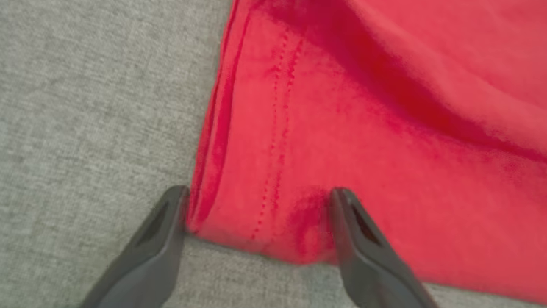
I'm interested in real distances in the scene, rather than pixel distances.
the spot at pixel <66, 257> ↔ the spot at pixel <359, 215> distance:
73 mm.
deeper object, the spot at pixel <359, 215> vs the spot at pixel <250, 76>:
The spot at pixel <250, 76>.
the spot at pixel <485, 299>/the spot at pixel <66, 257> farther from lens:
The spot at pixel <485, 299>.
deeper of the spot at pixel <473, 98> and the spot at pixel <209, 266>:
The spot at pixel <473, 98>.
